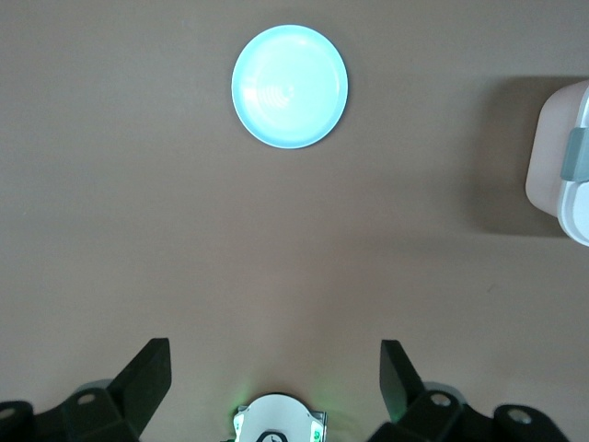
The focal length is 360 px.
How far does the surface at 202,24 sit from the surface at 555,167?
a. 48.8 inches
b. 106.2 inches
c. 22.4 inches
c
Which sits in front relative to the camera, the surface at 555,167 or the surface at 293,373?
a. the surface at 555,167
b. the surface at 293,373
a
For this image, is the surface at 451,114 less than 40 inches away from the camera?
a. No
b. Yes
b
How far does the surface at 422,303 lie from the point of view of this shot?
a. 26.1 inches
b. 18.5 inches
a
Give the depth of the surface at 202,24 relative to the camera.
a. 22.2 inches
b. 36.2 inches
a
